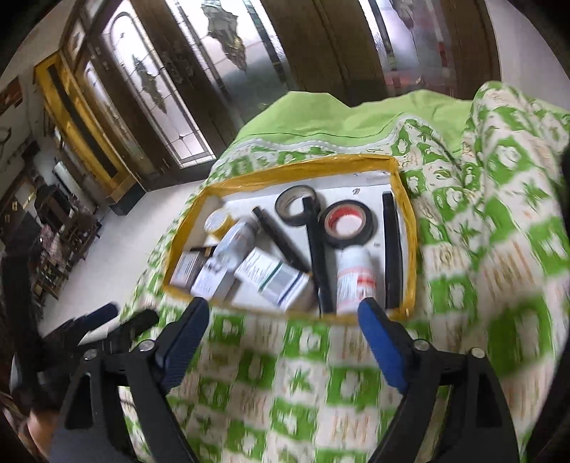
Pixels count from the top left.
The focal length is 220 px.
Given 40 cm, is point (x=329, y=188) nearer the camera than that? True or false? true
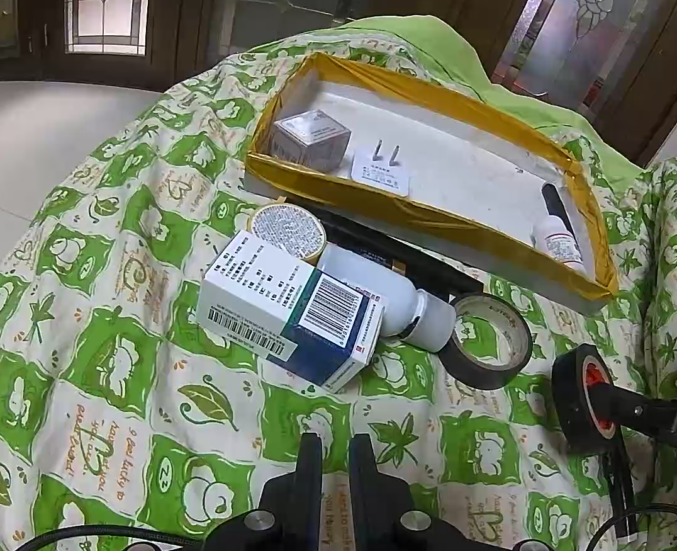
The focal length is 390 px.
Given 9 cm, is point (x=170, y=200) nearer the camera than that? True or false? false
